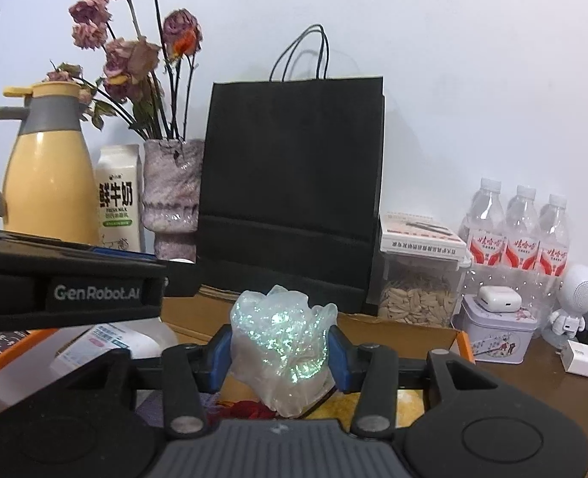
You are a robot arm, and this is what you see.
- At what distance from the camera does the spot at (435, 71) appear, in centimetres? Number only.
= 40.2
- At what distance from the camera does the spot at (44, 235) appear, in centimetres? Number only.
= 27.4
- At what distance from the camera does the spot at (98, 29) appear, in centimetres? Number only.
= 37.8
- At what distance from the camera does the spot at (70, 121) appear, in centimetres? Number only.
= 29.2
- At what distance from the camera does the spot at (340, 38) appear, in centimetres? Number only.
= 43.4
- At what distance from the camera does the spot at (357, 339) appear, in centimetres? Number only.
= 26.2
